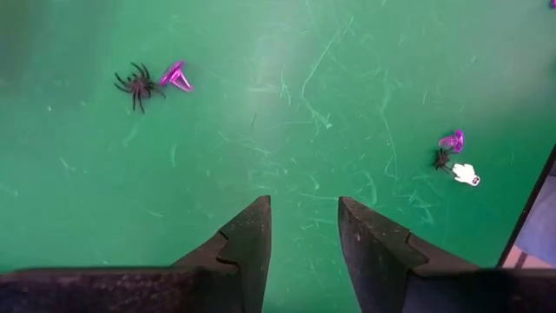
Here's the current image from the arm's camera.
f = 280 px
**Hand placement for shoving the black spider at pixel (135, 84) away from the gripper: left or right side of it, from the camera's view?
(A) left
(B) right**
B

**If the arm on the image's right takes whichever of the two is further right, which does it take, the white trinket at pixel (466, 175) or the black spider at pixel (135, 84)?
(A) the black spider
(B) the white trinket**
B

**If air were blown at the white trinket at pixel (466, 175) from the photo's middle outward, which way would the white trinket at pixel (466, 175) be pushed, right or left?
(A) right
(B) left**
A

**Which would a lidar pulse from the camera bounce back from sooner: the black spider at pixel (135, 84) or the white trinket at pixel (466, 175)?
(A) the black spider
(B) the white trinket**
A

